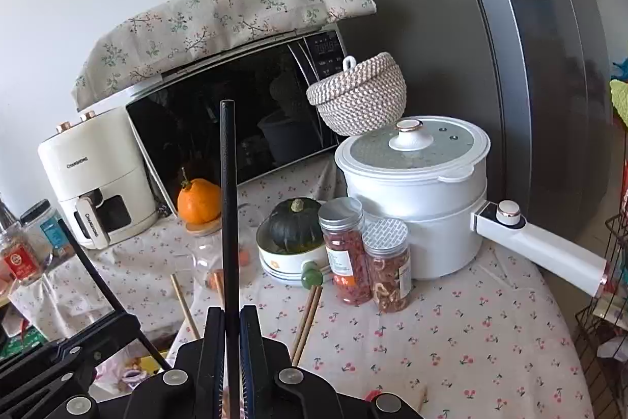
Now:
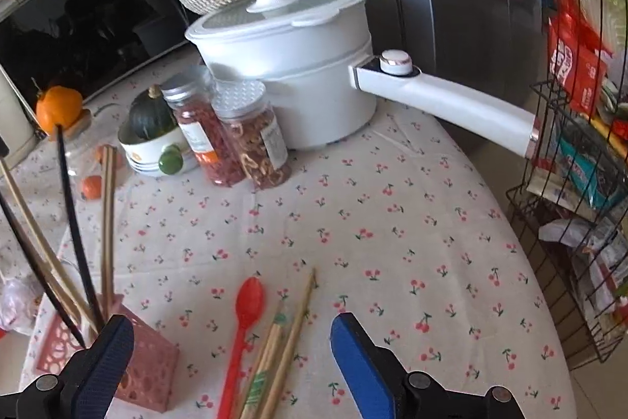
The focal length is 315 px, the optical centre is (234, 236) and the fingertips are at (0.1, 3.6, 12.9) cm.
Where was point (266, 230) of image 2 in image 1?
[389, 350]
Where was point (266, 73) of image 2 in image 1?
[408, 216]
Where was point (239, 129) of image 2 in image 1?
[381, 264]
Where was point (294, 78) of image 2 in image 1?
[429, 222]
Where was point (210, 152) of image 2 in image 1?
[350, 276]
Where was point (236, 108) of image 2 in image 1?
[385, 247]
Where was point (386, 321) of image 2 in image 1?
out of view
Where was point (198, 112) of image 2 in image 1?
[347, 242]
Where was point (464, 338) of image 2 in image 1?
out of view
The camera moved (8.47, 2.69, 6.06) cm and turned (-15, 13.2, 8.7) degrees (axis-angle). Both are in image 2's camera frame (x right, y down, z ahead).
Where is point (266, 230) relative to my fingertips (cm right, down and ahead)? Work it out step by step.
Match in image 1: (389, 350)
Lens distortion: too large to triangulate
Depth by eye ≈ 33.4 cm
Right of the camera = (x - centre x) · depth / focal length = (266 - 234) · 33.4 / 315 = 3.4 cm
Down from the camera = (y - centre y) · depth / focal length = (230 - 236) · 33.4 / 315 = -0.6 cm
Offset = (right, down, depth) - fingertips = (3.4, -0.6, 33.4) - (0.1, 3.6, 12.9) = (3.3, -4.2, 20.5) cm
Between the fingers? no
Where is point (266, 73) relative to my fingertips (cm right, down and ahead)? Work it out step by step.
Match in image 1: (408, 216)
Lens distortion: too large to triangulate
Depth by eye ≈ 29.6 cm
Right of the camera ≈ 3.4 cm
Down from the camera ≈ -17.0 cm
Offset = (right, down, depth) - fingertips = (3.4, -17.0, 29.6) - (0.1, 3.6, 12.9) = (3.3, -20.6, 16.7) cm
Between the fingers? no
